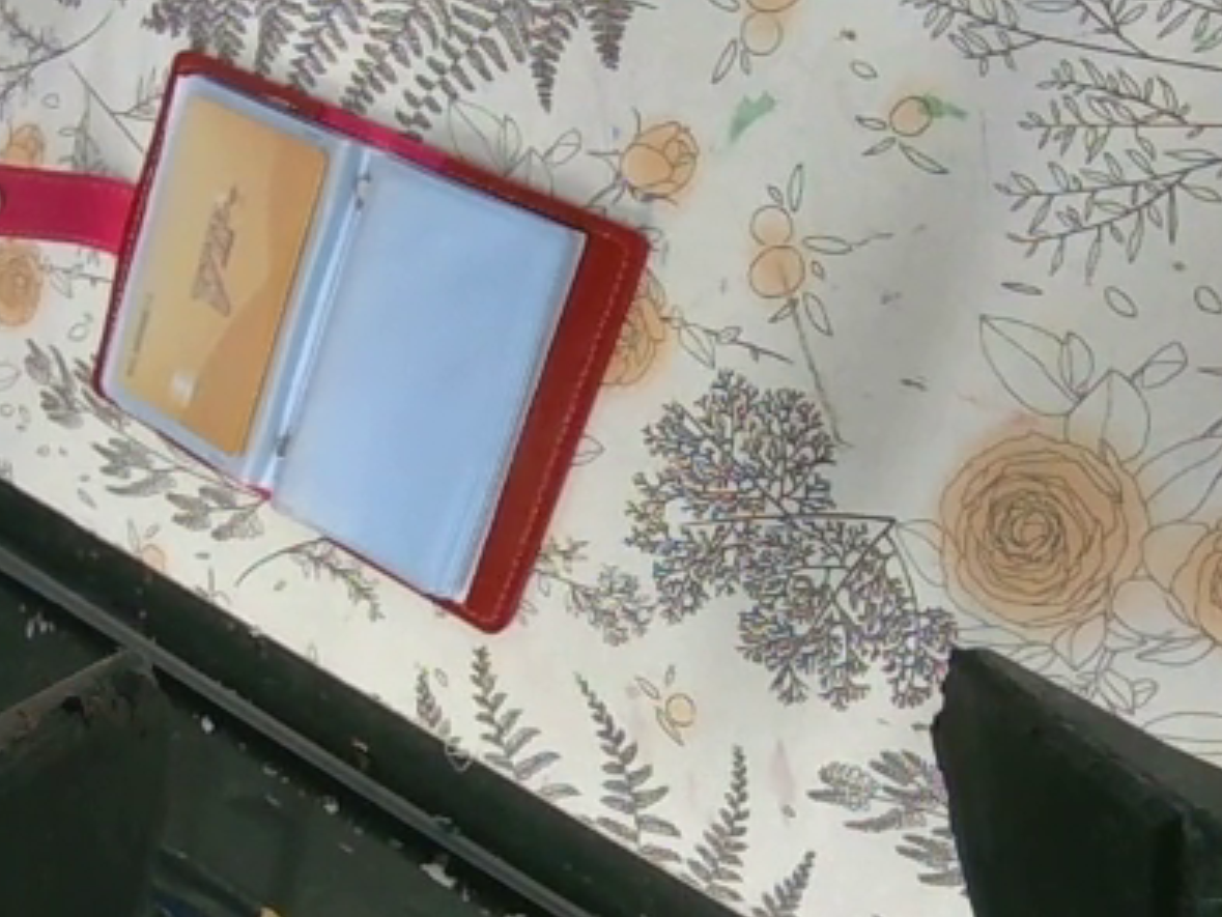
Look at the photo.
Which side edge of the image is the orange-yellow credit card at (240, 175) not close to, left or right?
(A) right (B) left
(A)
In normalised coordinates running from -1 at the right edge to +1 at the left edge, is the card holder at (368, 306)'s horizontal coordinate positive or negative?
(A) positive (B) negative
(A)
